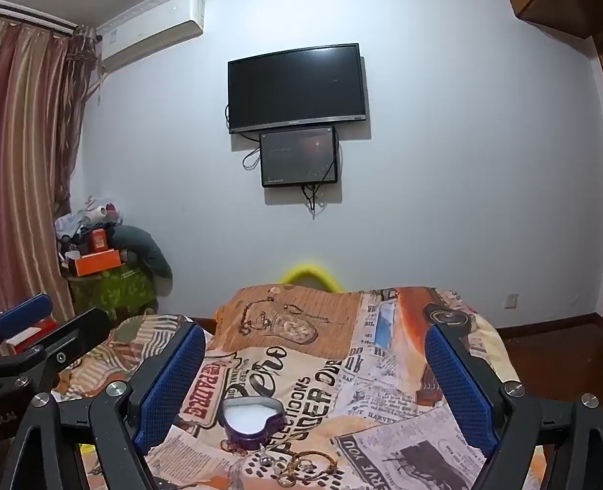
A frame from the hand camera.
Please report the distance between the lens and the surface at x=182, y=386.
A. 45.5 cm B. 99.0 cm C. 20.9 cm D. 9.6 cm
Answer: D.
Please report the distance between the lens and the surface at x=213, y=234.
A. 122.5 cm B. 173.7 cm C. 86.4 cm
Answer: B.
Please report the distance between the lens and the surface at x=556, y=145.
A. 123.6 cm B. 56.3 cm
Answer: A.
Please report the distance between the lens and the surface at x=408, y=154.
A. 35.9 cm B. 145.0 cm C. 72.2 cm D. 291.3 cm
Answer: B.
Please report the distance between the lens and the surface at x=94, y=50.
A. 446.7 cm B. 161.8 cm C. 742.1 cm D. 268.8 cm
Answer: B.
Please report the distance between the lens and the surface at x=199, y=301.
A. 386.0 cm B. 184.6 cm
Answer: B.
